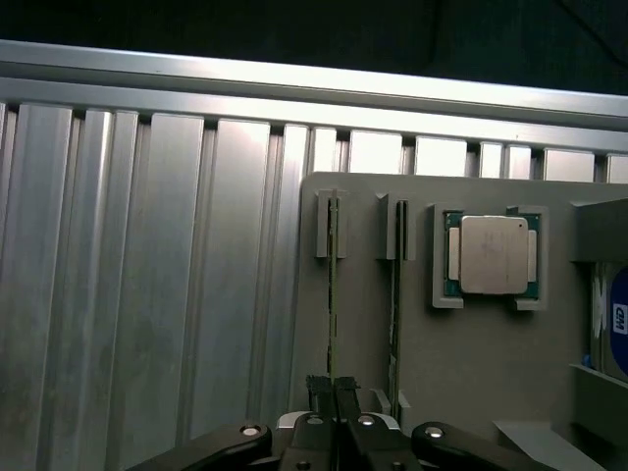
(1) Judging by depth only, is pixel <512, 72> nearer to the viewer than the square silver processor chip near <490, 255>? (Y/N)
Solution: N
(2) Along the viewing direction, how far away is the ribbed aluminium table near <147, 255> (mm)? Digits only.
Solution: 228
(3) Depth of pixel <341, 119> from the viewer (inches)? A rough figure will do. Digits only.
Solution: 9
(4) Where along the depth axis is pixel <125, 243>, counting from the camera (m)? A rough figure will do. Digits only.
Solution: 0.23
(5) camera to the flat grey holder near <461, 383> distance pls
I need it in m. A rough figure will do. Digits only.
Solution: 0.22
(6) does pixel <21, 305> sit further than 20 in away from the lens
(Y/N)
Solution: N
